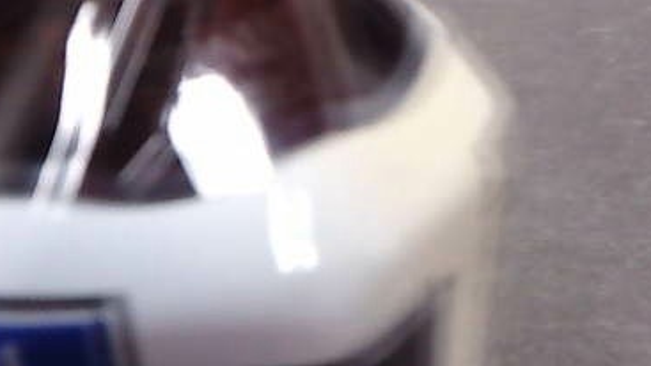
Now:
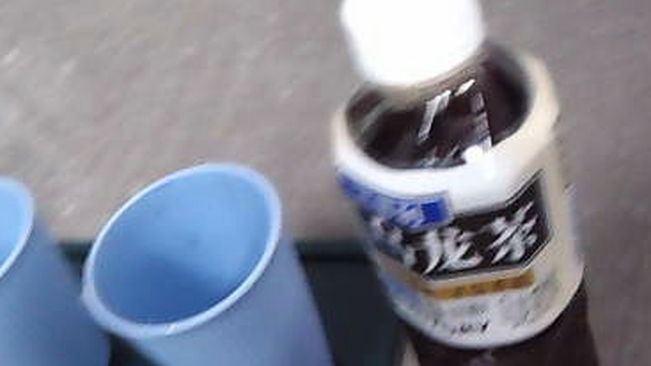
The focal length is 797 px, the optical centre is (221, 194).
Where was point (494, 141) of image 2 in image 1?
[302, 134]
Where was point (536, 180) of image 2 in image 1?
[429, 317]
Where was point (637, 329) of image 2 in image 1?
out of view
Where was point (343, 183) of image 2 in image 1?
out of view
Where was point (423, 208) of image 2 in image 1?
[29, 353]
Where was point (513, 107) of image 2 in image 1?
[377, 56]
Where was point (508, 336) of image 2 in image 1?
out of view
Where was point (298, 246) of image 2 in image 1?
out of view
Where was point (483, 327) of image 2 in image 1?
out of view
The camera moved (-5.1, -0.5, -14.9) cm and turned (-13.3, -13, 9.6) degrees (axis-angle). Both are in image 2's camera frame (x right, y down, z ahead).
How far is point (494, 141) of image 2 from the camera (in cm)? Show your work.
Match in image 1: (302, 134)
Lens distortion: small
With the camera's turn undone = (302, 134) rotated by (13.3, 13, -9.6) degrees = (472, -98)
Shift in y = -98 − 141 = -239 px
Pixels from centre = -98 − 194 = -292 px
Depth = (focal length × move down − pixels from centre × move ahead) ÷ shift = (797 × (-0.5) − (-292) × (-14.9)) ÷ (-239) = (-398.5 − 4350.8) ÷ (-239) = -4749.3 ÷ (-239) = 19.9 cm
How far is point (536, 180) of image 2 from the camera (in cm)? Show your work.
Match in image 1: (429, 317)
Lens distortion: small
With the camera's turn undone = (429, 317) rotated by (13.3, 13, -9.6) degrees = (640, 78)
Shift in x = 640 − 536 = 104 px
Pixels from centre = 640 − 221 = 419 px
Depth = (focal length × move right − pixels from centre × move ahead) ÷ shift = (797 × (-5.1) − 419 × (-14.9)) ÷ 104 = (-4064.7 − (-6243.1)) ÷ 104 = 2178.4 ÷ 104 = 20.9 cm
